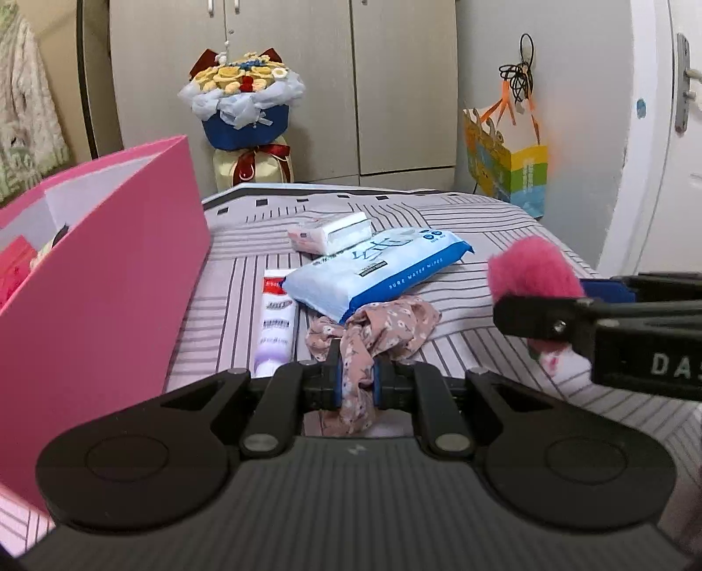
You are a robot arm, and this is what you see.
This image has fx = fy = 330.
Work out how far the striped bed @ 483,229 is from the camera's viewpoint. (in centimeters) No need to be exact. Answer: Estimated at 34 centimeters.
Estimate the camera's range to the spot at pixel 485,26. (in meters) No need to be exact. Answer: That's 0.71 meters.
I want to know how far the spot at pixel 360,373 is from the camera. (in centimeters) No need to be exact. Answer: Its depth is about 12 centimeters.
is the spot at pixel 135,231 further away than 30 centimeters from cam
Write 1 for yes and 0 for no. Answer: 0
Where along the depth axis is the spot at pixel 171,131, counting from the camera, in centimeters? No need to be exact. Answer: 76 centimeters.
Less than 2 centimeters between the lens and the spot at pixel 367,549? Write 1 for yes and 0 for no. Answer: 0
